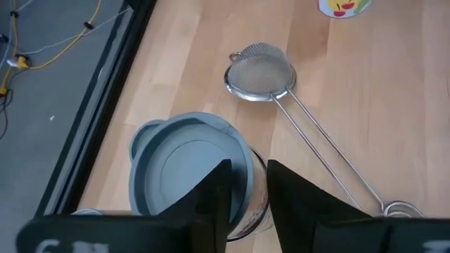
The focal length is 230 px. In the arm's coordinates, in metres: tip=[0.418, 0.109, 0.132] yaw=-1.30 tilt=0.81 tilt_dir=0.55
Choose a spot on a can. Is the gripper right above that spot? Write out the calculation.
Can: at (193, 172)
Where the gripper would land: (248, 168)
Offset right in the image ≈ -0.028 m
Offset up in the image ≈ 0.000 m
Image right, in the arm's axes = (cos(yaw), sin(yaw)) = (cos(-1.30), sin(-1.30)) = (0.267, -0.964)
Image up, in the arm's axes = (-sin(yaw), cos(yaw)) = (0.964, 0.267)
Move = offset right * image right + offset up * image up = -0.028 * (0.267, -0.964) + 0.000 * (0.964, 0.267) = (-0.007, 0.027) m
Target = tip + move = (0.418, 0.109) + (-0.007, 0.027) = (0.411, 0.136) m
Length of the move = sqrt((-0.007)^2 + 0.027^2) = 0.028 m
Lined up (within 0.02 m)? 0.028 >= 0.02, so no
